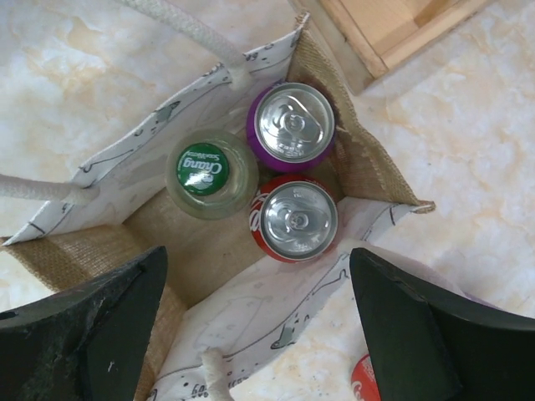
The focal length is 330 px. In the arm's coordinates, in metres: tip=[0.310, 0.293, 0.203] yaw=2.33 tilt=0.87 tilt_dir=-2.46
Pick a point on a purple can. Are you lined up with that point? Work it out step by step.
Purple can: pixel (290, 119)
Where the gripper would land, going straight down: (249, 230)
Error right in the picture ~ 0.026 m
Error up in the picture ~ 0.076 m
Picture right, in the arm's axes = (cos(yaw), sin(yaw)) = (cos(2.33), sin(2.33)) = (-0.688, 0.725)
Picture up, in the arm's axes = (-sin(yaw), cos(yaw)) = (-0.725, -0.688)
Move = error right * picture right + error up * picture up = 0.026 * (-0.688, 0.725) + 0.076 * (-0.725, -0.688) = (-0.073, -0.033) m
Goal = tip + move = (0.310, 0.293) + (-0.073, -0.033) = (0.237, 0.260) m
Distance to move = sqrt((-0.073)**2 + (-0.033)**2) = 0.080 m
Lined up (within 0.02 m)? 0.080 >= 0.02, so no
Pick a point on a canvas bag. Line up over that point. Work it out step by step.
Canvas bag: pixel (104, 217)
Where the gripper would land, going straight down: (249, 230)
Error right in the picture ~ -0.113 m
Error up in the picture ~ 0.006 m
Picture right, in the arm's axes = (cos(yaw), sin(yaw)) = (cos(2.33), sin(2.33)) = (-0.688, 0.725)
Picture up, in the arm's axes = (-sin(yaw), cos(yaw)) = (-0.725, -0.688)
Move = error right * picture right + error up * picture up = -0.113 * (-0.688, 0.725) + 0.006 * (-0.725, -0.688) = (0.073, -0.086) m
Goal = tip + move = (0.310, 0.293) + (0.073, -0.086) = (0.383, 0.207) m
Distance to move = sqrt(0.073**2 + (-0.086)**2) = 0.113 m
Already lined up (within 0.02 m)? 0.113 >= 0.02, so no
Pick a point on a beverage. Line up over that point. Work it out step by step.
Beverage: pixel (212, 169)
Where the gripper would land, going straight down: (249, 230)
Error right in the picture ~ -0.022 m
Error up in the picture ~ 0.036 m
Picture right, in the arm's axes = (cos(yaw), sin(yaw)) = (cos(2.33), sin(2.33)) = (-0.688, 0.725)
Picture up, in the arm's axes = (-sin(yaw), cos(yaw)) = (-0.725, -0.688)
Move = error right * picture right + error up * picture up = -0.022 * (-0.688, 0.725) + 0.036 * (-0.725, -0.688) = (-0.011, -0.041) m
Goal = tip + move = (0.310, 0.293) + (-0.011, -0.041) = (0.299, 0.252) m
Distance to move = sqrt((-0.011)**2 + (-0.041)**2) = 0.042 m
Already lined up (within 0.02 m)? 0.042 >= 0.02, so no
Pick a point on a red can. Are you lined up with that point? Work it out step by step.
Red can: pixel (363, 378)
Where the gripper would land, going straight down: (249, 230)
Error right in the picture ~ 0.119 m
Error up in the picture ~ -0.154 m
Picture right, in the arm's axes = (cos(yaw), sin(yaw)) = (cos(2.33), sin(2.33)) = (-0.688, 0.725)
Picture up, in the arm's axes = (-sin(yaw), cos(yaw)) = (-0.725, -0.688)
Move = error right * picture right + error up * picture up = 0.119 * (-0.688, 0.725) + (-0.154) * (-0.725, -0.688) = (0.030, 0.192) m
Goal = tip + move = (0.310, 0.293) + (0.030, 0.192) = (0.340, 0.485) m
Distance to move = sqrt(0.030**2 + 0.192**2) = 0.194 m
Lined up (within 0.02 m)? 0.194 >= 0.02, so no
